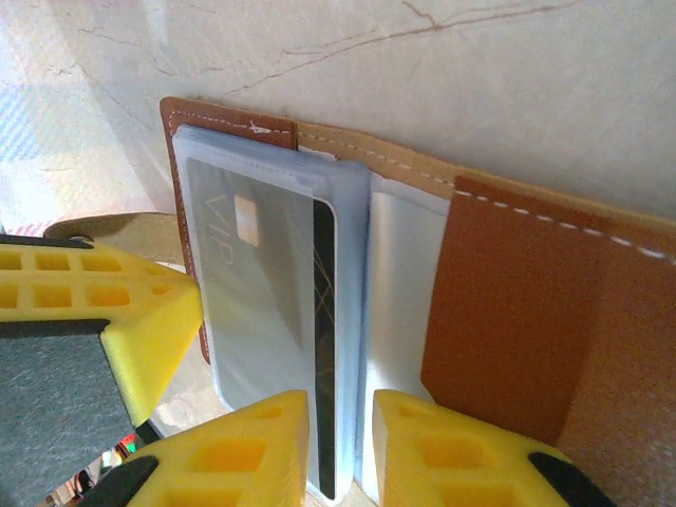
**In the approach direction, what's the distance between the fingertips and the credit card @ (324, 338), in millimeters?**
About 7 mm along the axis.

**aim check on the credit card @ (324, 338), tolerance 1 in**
Yes.

